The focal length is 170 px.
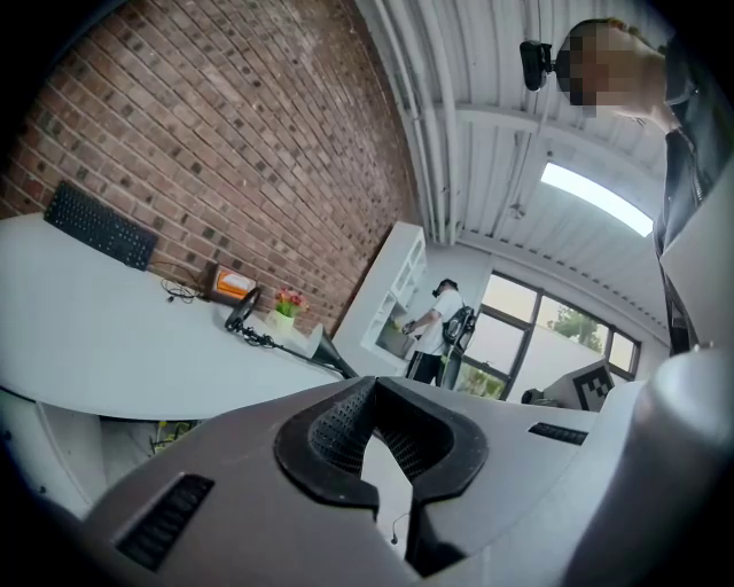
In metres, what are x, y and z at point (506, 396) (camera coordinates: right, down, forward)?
(1.960, 1.484, 1.899)

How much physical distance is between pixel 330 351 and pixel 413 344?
1261 millimetres

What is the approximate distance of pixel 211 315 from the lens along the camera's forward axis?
45.3 cm

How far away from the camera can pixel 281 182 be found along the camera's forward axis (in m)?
0.667

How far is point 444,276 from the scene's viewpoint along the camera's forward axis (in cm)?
244.3

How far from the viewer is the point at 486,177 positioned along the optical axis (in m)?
1.486

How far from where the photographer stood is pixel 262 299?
0.830m

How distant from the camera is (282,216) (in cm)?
74.8

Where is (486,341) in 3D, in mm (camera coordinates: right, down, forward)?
(1759, 721, 2284)

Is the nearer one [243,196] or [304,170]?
[243,196]

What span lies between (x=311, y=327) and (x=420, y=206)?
1895 mm

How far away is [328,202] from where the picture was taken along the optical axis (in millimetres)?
934

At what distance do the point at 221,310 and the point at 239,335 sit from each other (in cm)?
18.5

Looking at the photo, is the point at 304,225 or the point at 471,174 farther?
the point at 471,174

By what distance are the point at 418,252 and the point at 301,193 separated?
3.840ft

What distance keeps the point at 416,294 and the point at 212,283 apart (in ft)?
7.657

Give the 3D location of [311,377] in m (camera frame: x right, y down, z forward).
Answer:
(-0.183, 0.263, 0.493)

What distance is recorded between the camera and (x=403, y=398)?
7.6cm

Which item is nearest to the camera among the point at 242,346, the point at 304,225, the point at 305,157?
the point at 242,346

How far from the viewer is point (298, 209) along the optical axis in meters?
0.803

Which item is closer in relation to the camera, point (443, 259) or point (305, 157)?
point (305, 157)

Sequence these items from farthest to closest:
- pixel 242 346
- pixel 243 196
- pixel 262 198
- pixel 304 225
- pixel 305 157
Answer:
pixel 304 225 → pixel 305 157 → pixel 262 198 → pixel 243 196 → pixel 242 346

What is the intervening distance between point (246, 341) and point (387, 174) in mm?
1459
